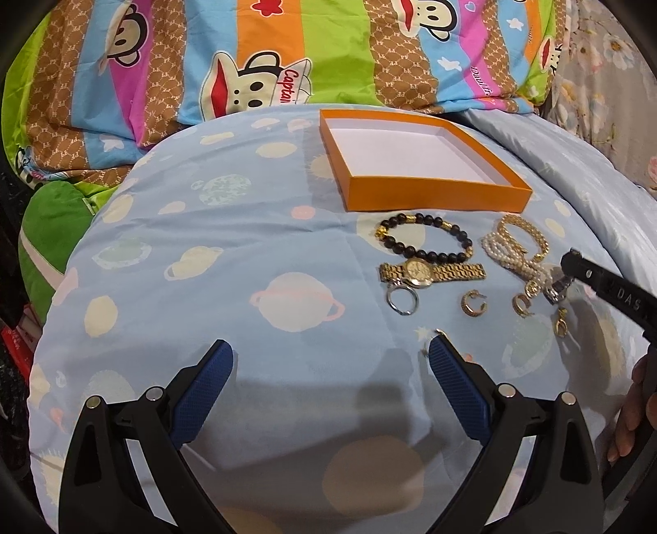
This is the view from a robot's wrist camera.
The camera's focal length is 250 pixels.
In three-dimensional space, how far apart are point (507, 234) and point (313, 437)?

roughly 21.5 centimeters

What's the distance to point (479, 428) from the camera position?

roughly 5.8 centimeters

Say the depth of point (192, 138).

roughly 31.5 centimeters

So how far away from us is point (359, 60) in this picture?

roughly 38.4 centimeters

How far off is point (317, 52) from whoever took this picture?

roughly 36.1 centimeters

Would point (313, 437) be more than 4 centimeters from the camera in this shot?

yes

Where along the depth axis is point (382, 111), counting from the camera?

roughly 31.3 centimeters

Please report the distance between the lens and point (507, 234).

roughly 18.3 centimeters

